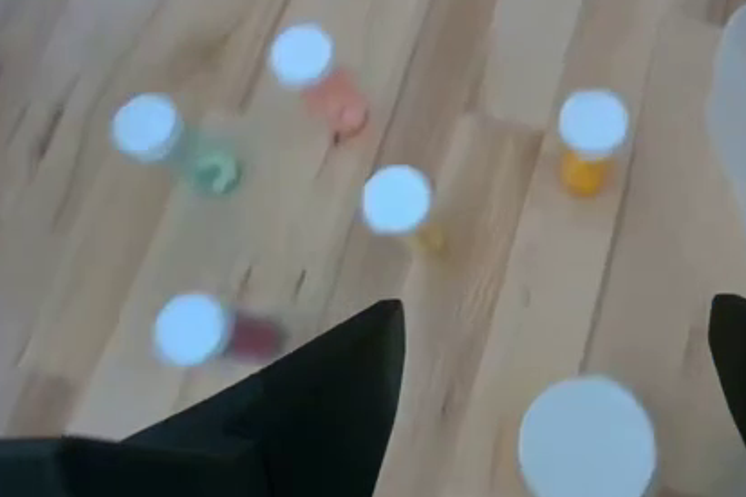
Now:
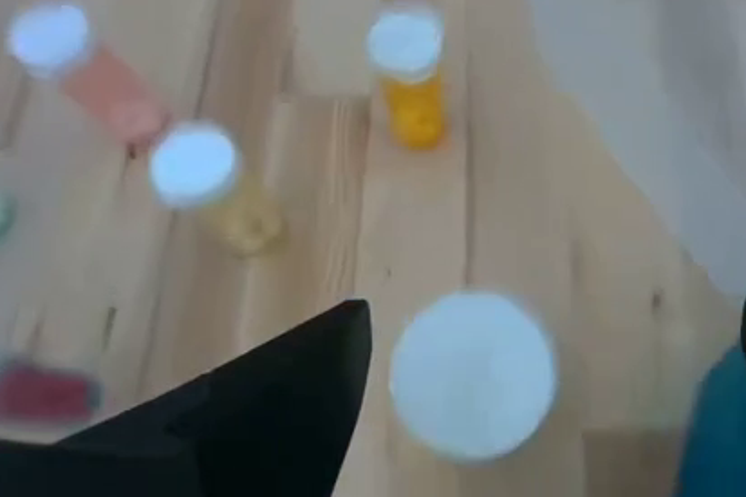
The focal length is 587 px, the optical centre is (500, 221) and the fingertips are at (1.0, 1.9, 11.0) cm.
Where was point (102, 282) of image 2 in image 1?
[298, 247]
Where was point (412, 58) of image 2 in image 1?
[595, 140]
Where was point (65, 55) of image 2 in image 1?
[311, 75]
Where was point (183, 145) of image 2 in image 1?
[388, 179]
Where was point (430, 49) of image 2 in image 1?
[613, 136]
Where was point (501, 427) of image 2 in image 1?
[604, 494]
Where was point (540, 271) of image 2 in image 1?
[660, 341]
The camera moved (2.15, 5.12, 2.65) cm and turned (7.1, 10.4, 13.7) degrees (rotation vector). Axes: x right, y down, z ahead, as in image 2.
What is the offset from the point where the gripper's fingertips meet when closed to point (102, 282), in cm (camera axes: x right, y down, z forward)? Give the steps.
In image 1: (298, 247)
Lens distortion: small
With the camera's turn undone = (298, 247) rotated by (-7.1, -10.4, -13.7) degrees = (188, 392)
Disparity in y = 392 - 282 = 110 px
Pixels from centre = 392 - 221 = 171 px
Depth = (focal length * move down - pixels from centre * move ahead) / disparity = (587 * 5.12 - 171 * 2.65) / 110 = (3005.44 - 453.15) / 110 = 2552.29 / 110 = 23.2 cm
Right of the camera ≈ -15.9 cm
Down from the camera ≈ 2.5 cm
Offset = (right, down, depth) - fingertips = (-15.9, 2.5, 23.2) - (1.0, 1.9, 11.0) = (-16.9, 0.6, 12.2) cm
Between the fingers? no
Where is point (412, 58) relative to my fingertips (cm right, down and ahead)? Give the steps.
In image 1: (595, 140)
Lens distortion: small
With the camera's turn undone = (595, 140) rotated by (-7.1, -10.4, -13.7) degrees = (475, 206)
Disparity in y = 206 - 58 = 148 px
Pixels from centre = 206 - 221 = -15 px
Depth = (focal length * move down - pixels from centre * move ahead) / disparity = (587 * 5.12 - (-15) * 2.65) / 148 = (3005.44 - (-39.75)) / 148 = 3045.19 / 148 = 20.6 cm
Right of the camera = (x - centre x) * depth / focal length = (412 - 500) * 20.6 / 587 = -3.1 cm
Down from the camera = (y - centre y) * depth / focal length = (58 - 221) * 20.6 / 587 = -5.7 cm
Offset = (right, down, depth) - fingertips = (-3.1, -5.7, 20.6) - (1.0, 1.9, 11.0) = (-4.1, -7.6, 9.6) cm
Between the fingers? no
